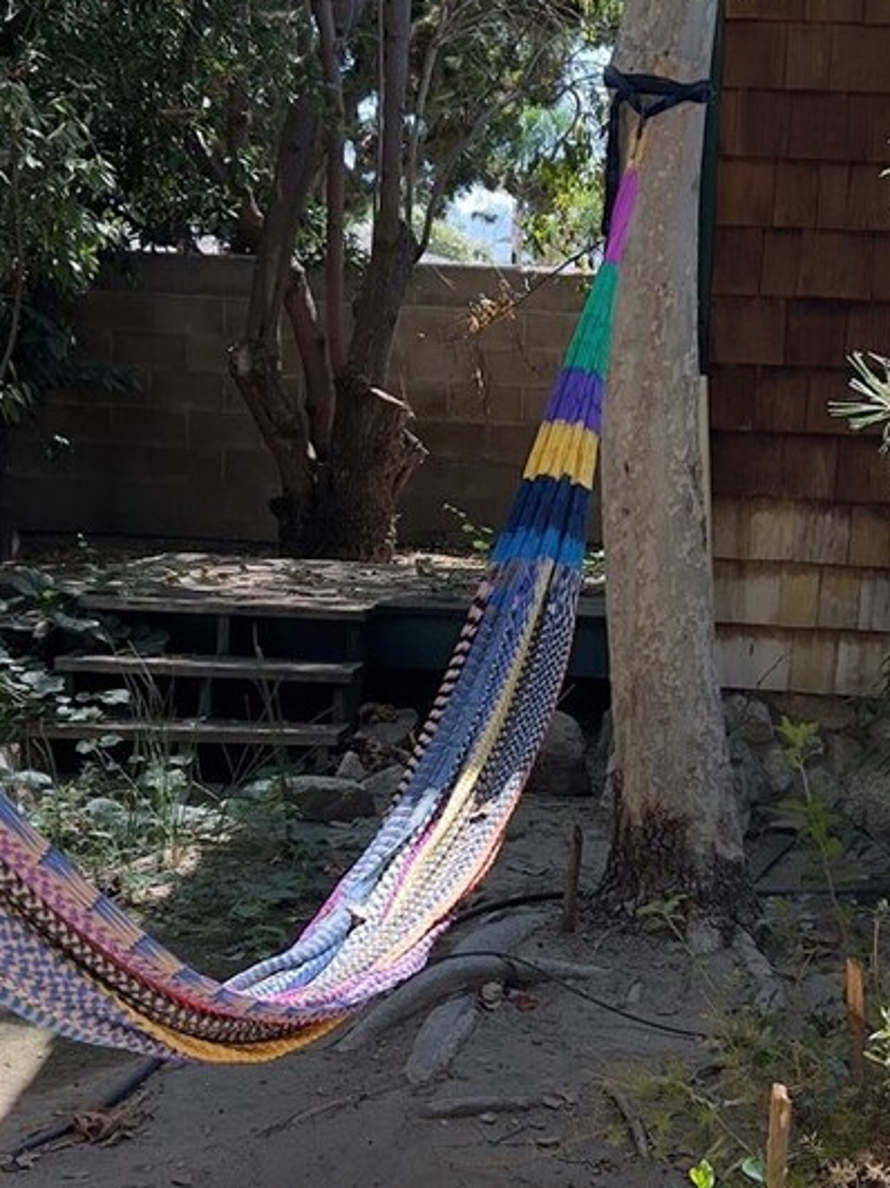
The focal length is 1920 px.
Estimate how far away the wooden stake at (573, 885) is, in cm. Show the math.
Edges: (578, 823), (567, 934)
Real span ≈ 20.6 cm
Span in pixels = sqrt((578 - 567)^2 + (934 - 823)^2) = 112 px
Depth = focal length * real span / span in pixels = 1920 * 20.6 / 112 = 353.1 cm
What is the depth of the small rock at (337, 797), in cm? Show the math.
Edges: (286, 799), (376, 803)
Real span ≈ 22.0 cm
Span in pixels = sqrt((376 - 286)^2 + (803 - 799)^2) = 90 px
Depth = focal length * real span / span in pixels = 1920 * 22.0 / 90 = 469.3 cm
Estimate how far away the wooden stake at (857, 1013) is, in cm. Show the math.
Edges: (853, 957), (859, 1084)
Real span ≈ 16.4 cm
Span in pixels = sqrt((859 - 853)^2 + (1084 - 957)^2) = 127 px
Depth = focal length * real span / span in pixels = 1920 * 16.4 / 127 = 247.9 cm
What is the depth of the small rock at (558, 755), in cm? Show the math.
Edges: (558, 710), (558, 799)
Real span ≈ 22.2 cm
Span in pixels = 799 - 710 = 89 px
Depth = focal length * real span / span in pixels = 1920 * 22.2 / 89 = 478.9 cm
